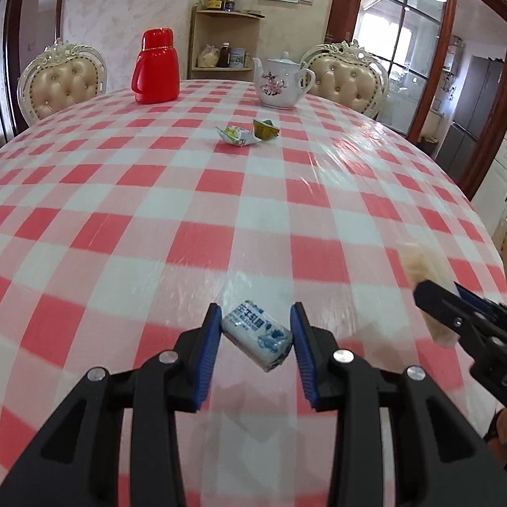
- Check whether the width of the candy at [257, 338] is under 0.01 m.
- no
- Can you tell how far the candy at [257, 338] is from the camera?
- approx. 0.106 m
- In three-dimensional space, how far apart are the teapot at [281, 83] and the candy at [257, 338]?
- approx. 0.647 m
